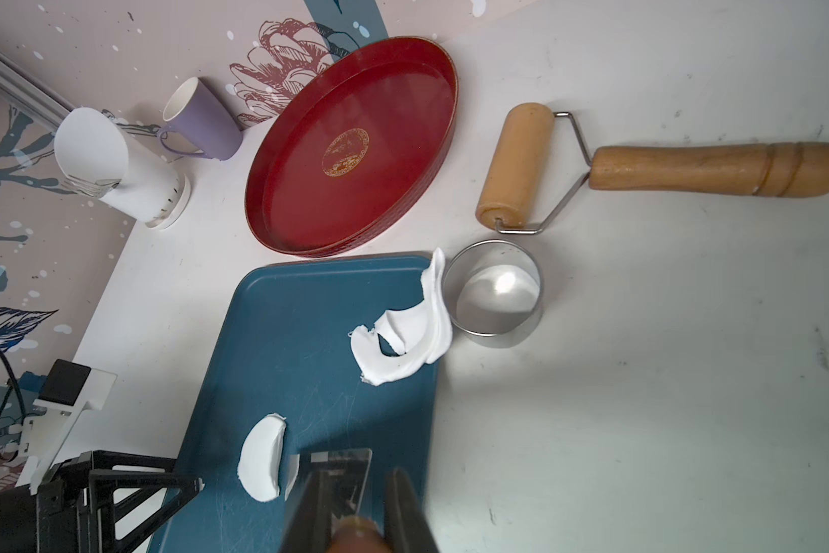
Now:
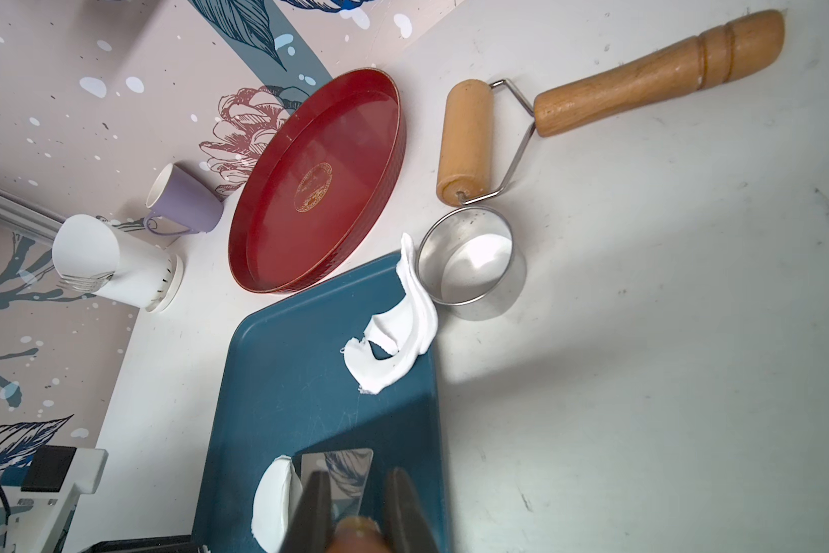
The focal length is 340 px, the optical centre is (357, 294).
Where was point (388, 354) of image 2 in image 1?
[395, 353]
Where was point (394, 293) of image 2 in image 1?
[412, 294]
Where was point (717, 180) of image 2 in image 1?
[737, 289]
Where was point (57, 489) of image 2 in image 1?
[71, 403]
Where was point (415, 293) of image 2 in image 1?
[435, 306]
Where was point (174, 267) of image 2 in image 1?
[182, 188]
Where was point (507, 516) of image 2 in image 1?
[473, 523]
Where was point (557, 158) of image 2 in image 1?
[599, 213]
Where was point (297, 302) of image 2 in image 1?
[311, 271]
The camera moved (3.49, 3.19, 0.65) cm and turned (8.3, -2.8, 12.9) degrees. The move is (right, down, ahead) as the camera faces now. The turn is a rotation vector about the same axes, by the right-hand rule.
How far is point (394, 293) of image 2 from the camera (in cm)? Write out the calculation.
In image 1: (412, 294)
Lens distortion: small
With the camera's turn undone = (412, 294) rotated by (-8.3, 2.8, -12.9) degrees = (434, 329)
Parallax in x = 434 - 394 = 40 px
Pixels from centre = 434 - 357 = 77 px
Depth = (focal length × move right - pixels from centre × move ahead) / parallax = (340 × 3.49 - 77 × 0.65) / 40 = (1186.6 - 50.05) / 40 = 1136.55 / 40 = 28.4 cm
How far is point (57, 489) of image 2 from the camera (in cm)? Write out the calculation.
In image 1: (71, 403)
Lens distortion: small, but non-square pixels can throw off triangulation
Estimated depth ≈ 25.0 cm
